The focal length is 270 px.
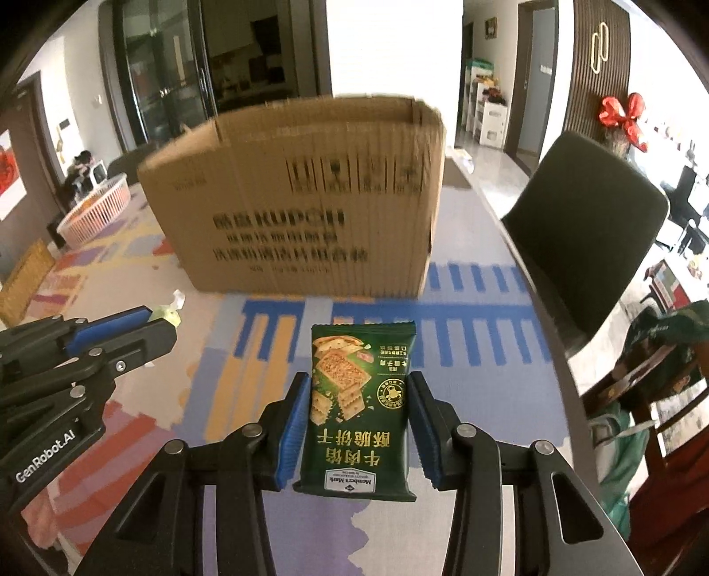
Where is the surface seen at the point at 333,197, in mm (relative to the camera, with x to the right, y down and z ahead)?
(-16, -68, 163)

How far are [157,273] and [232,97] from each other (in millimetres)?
3558

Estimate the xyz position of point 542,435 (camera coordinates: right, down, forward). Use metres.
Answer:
(0.138, 0.098, 0.154)

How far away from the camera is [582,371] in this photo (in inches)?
36.49

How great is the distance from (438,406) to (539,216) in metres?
0.69

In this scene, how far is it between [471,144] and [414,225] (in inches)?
138.18

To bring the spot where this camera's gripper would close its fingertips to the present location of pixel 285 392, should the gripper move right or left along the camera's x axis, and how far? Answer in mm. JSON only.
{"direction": "left", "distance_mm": 56}

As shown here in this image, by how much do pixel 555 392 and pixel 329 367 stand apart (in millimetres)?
189

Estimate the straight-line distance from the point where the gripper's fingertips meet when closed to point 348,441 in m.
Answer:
0.04

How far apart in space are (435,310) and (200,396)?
8.44 inches

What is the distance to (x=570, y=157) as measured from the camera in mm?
435

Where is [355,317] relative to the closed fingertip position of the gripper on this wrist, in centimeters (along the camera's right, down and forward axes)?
(-0.4, -2.6, 10.4)

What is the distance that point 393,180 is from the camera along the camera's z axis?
15.0cm

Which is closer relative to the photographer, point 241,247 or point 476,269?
point 241,247

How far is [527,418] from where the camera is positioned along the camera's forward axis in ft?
0.54

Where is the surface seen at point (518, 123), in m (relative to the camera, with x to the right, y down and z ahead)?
(1.913, -2.171, 2.311)

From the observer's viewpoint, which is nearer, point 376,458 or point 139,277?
point 376,458

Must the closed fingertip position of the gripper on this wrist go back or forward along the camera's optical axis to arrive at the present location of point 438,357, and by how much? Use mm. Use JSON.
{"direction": "forward", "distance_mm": 75}

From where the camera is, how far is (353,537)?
12.4cm

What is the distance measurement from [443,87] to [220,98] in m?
3.07

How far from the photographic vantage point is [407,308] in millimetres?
237

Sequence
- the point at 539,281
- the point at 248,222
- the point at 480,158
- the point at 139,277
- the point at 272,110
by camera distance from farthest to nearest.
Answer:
the point at 480,158 → the point at 539,281 → the point at 139,277 → the point at 272,110 → the point at 248,222

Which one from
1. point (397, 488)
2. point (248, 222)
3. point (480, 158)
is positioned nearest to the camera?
point (397, 488)

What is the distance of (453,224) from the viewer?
317 mm

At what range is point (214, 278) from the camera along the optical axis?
0.785 ft

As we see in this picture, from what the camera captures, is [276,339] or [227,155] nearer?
[227,155]

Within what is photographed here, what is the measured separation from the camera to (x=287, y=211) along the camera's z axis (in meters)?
0.17
